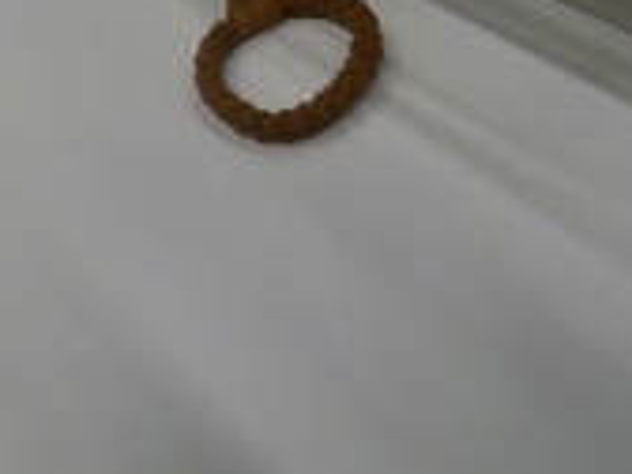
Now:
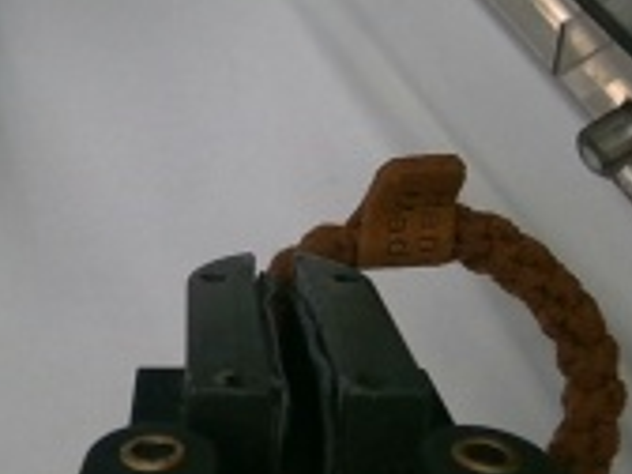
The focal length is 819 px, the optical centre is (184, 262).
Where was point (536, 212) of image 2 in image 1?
out of view
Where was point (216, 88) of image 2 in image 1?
out of view
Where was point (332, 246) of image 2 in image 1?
on the gripper
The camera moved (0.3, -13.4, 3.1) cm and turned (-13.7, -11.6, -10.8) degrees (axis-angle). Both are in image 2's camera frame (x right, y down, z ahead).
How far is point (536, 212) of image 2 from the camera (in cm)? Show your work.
Match in image 1: out of view, so can't triangulate
Depth by eye: about 18.8 cm
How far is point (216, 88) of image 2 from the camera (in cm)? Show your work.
Match in image 1: out of view, so can't triangulate
Depth by eye: about 22.4 cm
